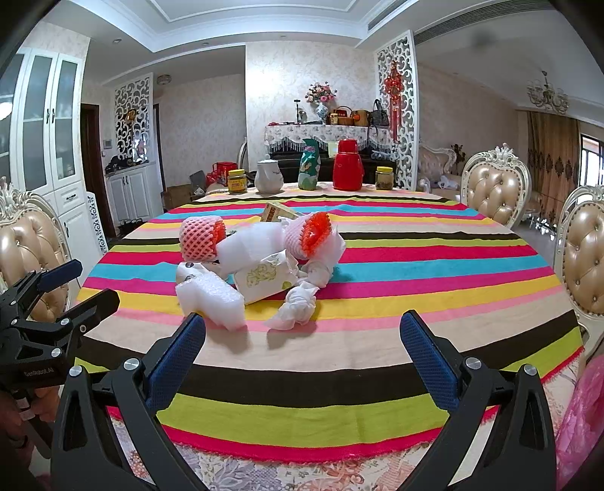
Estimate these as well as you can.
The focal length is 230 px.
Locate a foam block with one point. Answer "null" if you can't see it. x=211, y=298
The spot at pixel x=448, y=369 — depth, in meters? 0.064 meters
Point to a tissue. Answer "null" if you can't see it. x=296, y=308
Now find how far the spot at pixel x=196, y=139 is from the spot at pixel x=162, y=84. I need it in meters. 1.306 meters
